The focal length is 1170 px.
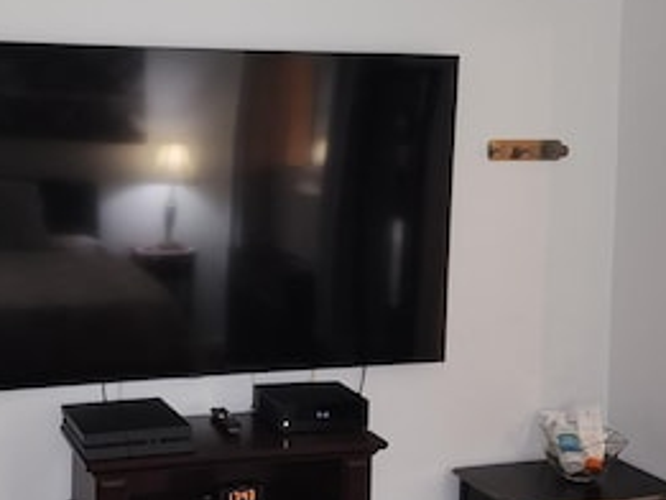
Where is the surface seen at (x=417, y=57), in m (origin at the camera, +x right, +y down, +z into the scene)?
(0.25, -0.58, 3.56)

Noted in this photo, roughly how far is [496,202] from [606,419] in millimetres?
895

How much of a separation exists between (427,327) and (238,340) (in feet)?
2.08

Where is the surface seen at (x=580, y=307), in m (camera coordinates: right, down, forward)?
(0.83, 0.19, 4.14)

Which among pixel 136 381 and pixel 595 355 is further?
pixel 595 355

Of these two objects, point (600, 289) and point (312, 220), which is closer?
point (312, 220)

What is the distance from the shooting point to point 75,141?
10.3 feet

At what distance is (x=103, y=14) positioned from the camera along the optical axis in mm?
3269

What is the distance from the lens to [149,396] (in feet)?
11.3

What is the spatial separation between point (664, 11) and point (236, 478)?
2043 mm

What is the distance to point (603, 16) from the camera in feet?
13.3

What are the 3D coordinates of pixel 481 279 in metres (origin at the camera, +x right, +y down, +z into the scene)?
(0.48, 0.09, 3.94)

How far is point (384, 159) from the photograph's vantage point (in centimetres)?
358

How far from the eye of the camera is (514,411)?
4.05m

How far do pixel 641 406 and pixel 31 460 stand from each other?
203cm

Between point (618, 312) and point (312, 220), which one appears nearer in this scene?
point (312, 220)

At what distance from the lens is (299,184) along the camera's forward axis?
347 cm

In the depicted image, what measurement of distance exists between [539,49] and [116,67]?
4.91 feet

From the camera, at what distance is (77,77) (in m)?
3.12

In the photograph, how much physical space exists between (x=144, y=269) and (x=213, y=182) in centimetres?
32

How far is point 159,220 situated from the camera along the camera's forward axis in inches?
129
